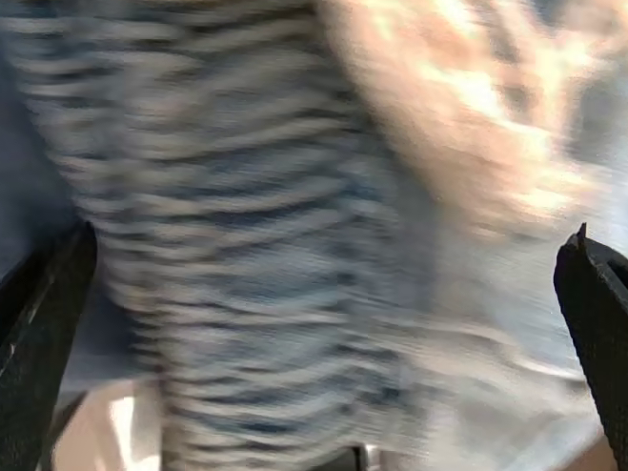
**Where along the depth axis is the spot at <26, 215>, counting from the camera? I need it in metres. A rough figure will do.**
It's about 0.11m away.

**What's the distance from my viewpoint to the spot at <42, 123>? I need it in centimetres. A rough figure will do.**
It's 10cm away.

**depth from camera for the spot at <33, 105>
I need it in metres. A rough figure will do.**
The spot at <33, 105> sits about 0.10m away.

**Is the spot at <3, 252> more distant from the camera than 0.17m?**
no

